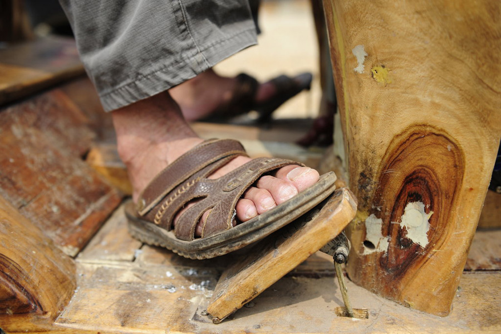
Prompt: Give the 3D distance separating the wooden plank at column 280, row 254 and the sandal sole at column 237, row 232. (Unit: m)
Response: 0.06 m

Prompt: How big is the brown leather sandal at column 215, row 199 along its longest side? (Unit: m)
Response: 0.27 m

